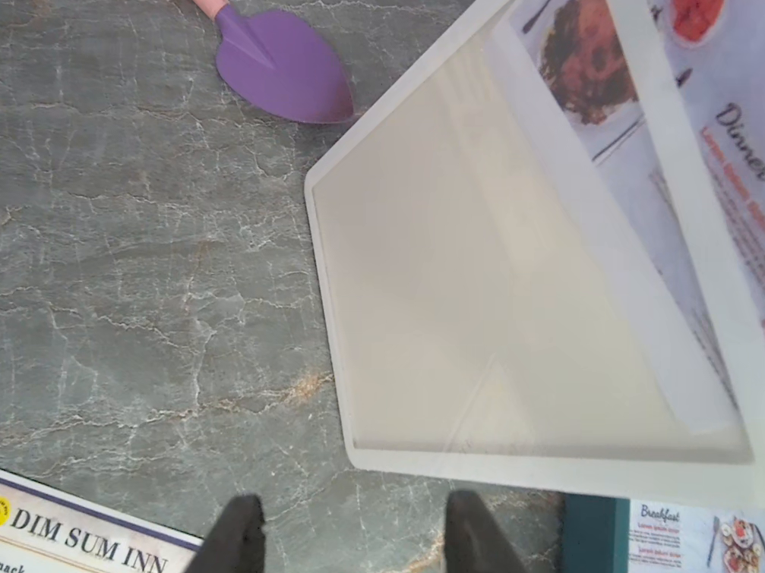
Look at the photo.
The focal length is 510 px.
**How big is the sideways gap from the hand to the purple trowel, and which way? Roughly is fine.**
left 4 centimetres

**How far away along the pointing direction is the purple trowel from the gripper fingertips? Roughly is fine.**
30 centimetres

**Looking at this frame, should the TCP go left to align with the white menu holder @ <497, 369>?**
nope

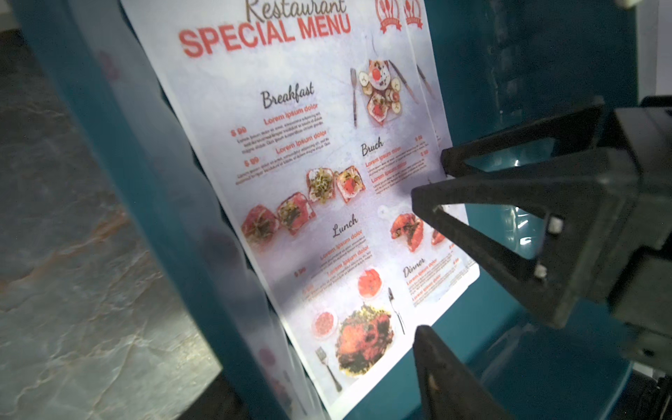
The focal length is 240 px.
**How big is the sideways gap from the hand to the white food menu @ <297, 89>, and which way? Roughly is fine.**
left 2 centimetres

**How far away along the pointing direction is the white food menu @ <297, 89> from the gripper fingertips? Roughly is fine.**
7 centimetres

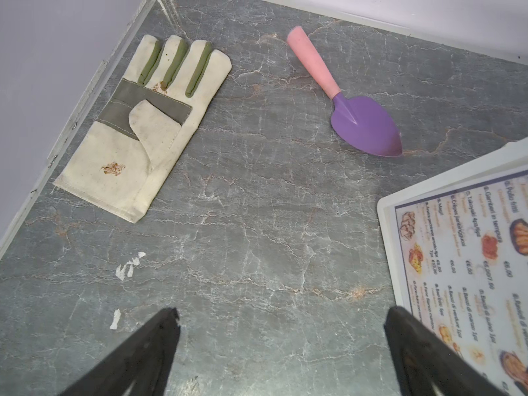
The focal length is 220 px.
**How big is the sideways gap from the hand to the pink handle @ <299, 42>, and which way? Roughly is fine.**
right 3 centimetres

**How far away along the pointing direction is the pink handle from the gripper fingertips? Roughly is fine.**
29 centimetres

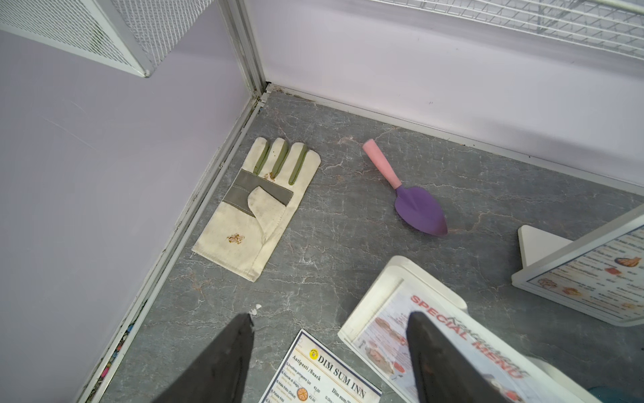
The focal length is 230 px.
**How big is the sideways gap from the hand to the white menu holder @ <587, 273>, and which way? Roughly is fine.**
right 36 centimetres

**How far away along the pointing direction is the white menu holder @ <587, 273> from the gripper fingertips? Roughly is fine.**
17 centimetres

